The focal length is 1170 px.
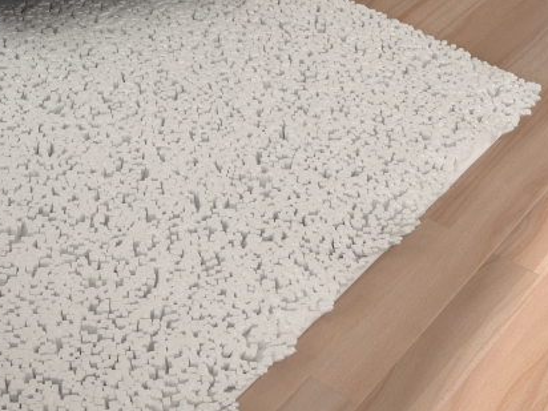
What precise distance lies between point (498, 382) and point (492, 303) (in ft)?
0.53

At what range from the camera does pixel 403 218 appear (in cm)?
196

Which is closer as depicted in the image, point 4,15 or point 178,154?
point 178,154

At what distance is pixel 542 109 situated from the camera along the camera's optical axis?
2276mm

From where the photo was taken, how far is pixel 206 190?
195 centimetres

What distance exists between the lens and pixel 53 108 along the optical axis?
2.09 meters

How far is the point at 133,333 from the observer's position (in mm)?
1708

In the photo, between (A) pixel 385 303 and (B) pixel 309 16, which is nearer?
(A) pixel 385 303

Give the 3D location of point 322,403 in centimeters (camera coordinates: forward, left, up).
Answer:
(168, -7, -28)

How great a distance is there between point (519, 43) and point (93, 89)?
917mm

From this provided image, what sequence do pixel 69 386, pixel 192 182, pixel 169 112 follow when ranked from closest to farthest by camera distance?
1. pixel 69 386
2. pixel 192 182
3. pixel 169 112

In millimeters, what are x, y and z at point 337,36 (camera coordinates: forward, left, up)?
(2349, -128, 342)

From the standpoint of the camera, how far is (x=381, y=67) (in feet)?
7.47

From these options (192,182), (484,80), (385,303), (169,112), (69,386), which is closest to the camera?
(69,386)

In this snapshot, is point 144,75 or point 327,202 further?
point 144,75

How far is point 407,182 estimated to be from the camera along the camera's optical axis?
2.02m

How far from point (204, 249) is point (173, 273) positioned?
72 millimetres

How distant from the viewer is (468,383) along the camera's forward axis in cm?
173

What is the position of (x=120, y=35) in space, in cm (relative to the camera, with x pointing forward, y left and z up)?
(228, 30, 33)

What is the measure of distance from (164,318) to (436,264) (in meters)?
0.47

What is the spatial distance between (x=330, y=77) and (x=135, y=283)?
2.17 ft

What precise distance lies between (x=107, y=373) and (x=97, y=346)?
5 cm

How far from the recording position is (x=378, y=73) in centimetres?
226
